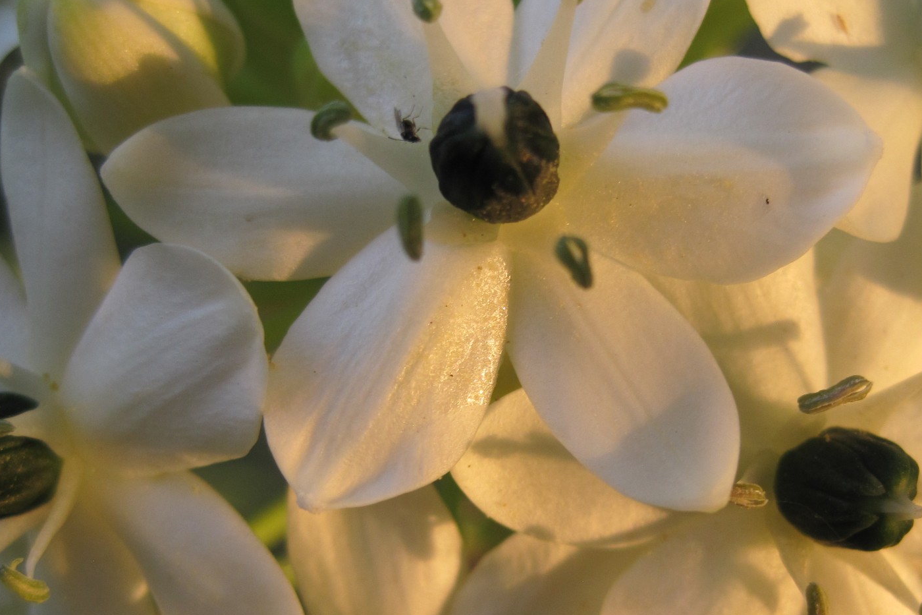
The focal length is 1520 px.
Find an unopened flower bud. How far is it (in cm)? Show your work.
Pixel: (126, 42)
Opposite edges: (18, 14), (238, 67)
Apparent span = √((238 − 18)² + (67 − 14)²) = 226 px
Physical span ≈ 1.2 cm
Depth = focal length × physical span / apparent span = 1520 × 1.2 / 226 = 8.1 cm
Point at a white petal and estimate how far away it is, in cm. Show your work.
Pixel: (724, 173)
Opposite edges: (570, 224), (866, 126)
Apparent span = √((866 − 570)² + (224 − 126)²) = 312 px
Physical span ≈ 1.5 cm
Depth = focal length × physical span / apparent span = 1520 × 1.5 / 312 = 7.3 cm
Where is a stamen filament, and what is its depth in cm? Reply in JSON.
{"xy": [556, 51], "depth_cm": 7.6}
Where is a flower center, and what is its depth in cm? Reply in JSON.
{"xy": [497, 156], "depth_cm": 7.2}
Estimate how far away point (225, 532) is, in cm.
7.8
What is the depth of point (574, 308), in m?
0.077
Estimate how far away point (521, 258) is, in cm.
7.7
